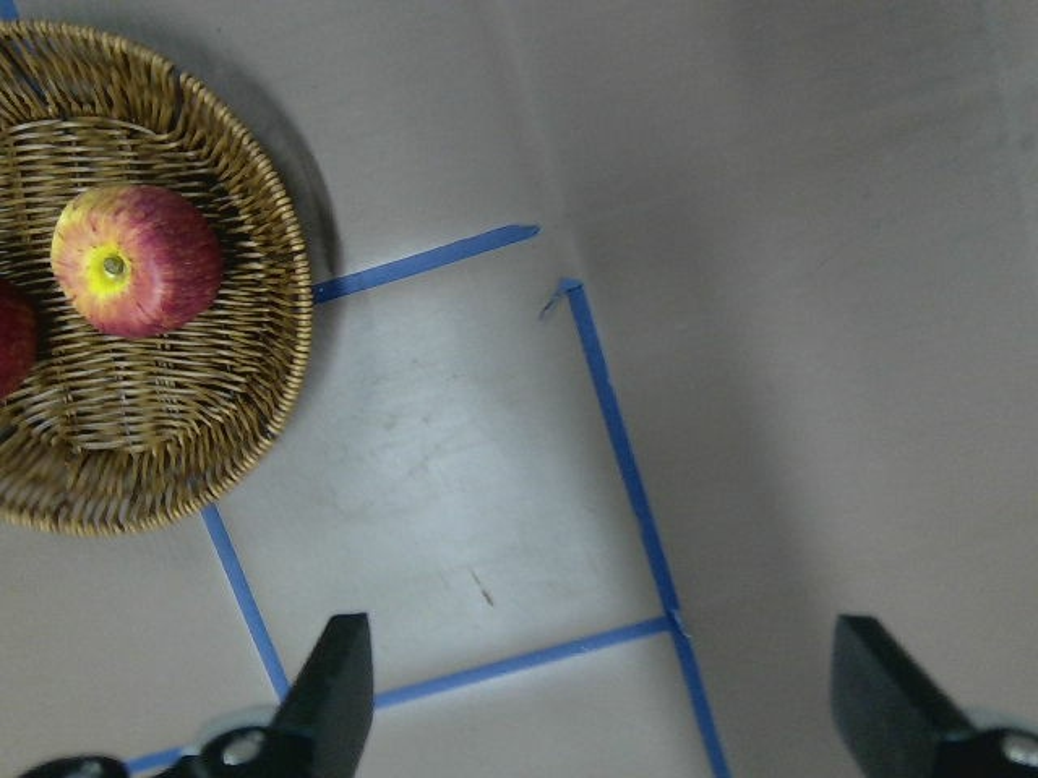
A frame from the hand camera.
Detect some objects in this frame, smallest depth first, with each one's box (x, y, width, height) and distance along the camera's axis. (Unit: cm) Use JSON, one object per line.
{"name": "red apple", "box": [50, 185, 172, 154], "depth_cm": 34.9}
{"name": "red apple", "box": [0, 279, 37, 123], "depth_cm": 38.8}
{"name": "blue tape", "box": [313, 225, 227, 78], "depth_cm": 40.4}
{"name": "brown wicker basket", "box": [0, 23, 311, 512], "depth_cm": 42.2}
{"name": "blue tape", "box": [201, 504, 89, 195], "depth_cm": 43.9}
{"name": "blue tape", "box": [375, 618, 295, 92], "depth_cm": 45.6}

